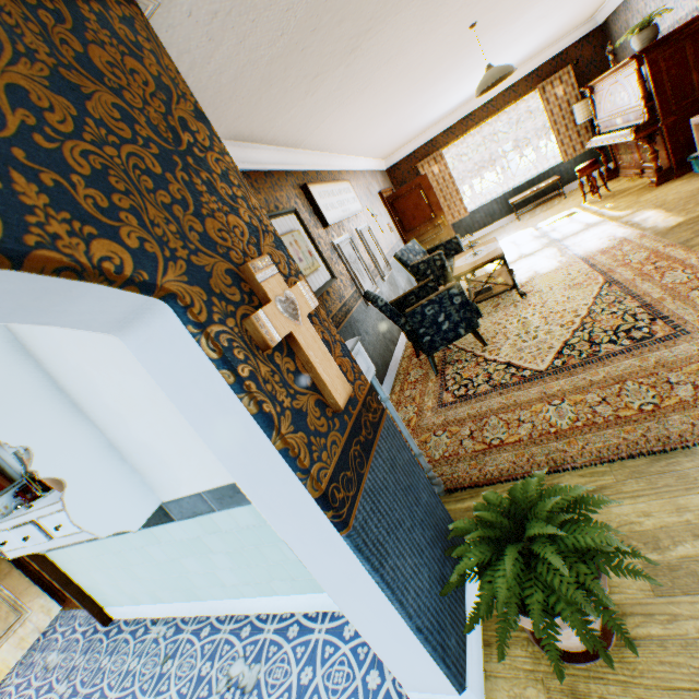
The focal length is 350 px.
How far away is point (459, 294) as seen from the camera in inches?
151

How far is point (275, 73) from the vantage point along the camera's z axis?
2.63 meters

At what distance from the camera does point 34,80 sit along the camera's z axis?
81 cm

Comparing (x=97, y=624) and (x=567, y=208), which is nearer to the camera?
(x=97, y=624)

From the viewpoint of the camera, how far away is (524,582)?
1285 mm

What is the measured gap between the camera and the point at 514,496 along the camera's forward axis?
63.8 inches

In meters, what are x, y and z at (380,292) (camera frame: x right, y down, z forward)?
(0.51, -0.94, 5.71)

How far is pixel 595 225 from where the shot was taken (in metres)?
5.78

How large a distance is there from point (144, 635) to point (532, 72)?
39.9 ft

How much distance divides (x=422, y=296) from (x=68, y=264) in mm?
4277

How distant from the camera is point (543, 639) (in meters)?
1.19

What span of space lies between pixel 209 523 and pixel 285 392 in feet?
5.15

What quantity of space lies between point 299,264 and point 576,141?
9.02 m

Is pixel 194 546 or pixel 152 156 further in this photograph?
pixel 194 546

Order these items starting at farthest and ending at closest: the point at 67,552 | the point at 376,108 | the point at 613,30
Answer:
the point at 613,30
the point at 376,108
the point at 67,552

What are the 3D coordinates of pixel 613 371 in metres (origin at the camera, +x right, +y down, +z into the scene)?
(2.04, 0.17, 2.70)

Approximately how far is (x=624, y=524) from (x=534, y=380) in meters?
1.48

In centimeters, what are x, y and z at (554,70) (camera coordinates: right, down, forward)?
(482, -656, 822)

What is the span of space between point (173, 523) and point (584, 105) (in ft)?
35.1

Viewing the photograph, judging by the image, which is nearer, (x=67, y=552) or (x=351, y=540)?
(x=351, y=540)

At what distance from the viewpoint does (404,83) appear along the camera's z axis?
4566 mm

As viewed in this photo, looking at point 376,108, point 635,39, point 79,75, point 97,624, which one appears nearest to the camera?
point 79,75

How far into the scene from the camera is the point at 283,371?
3.87 ft
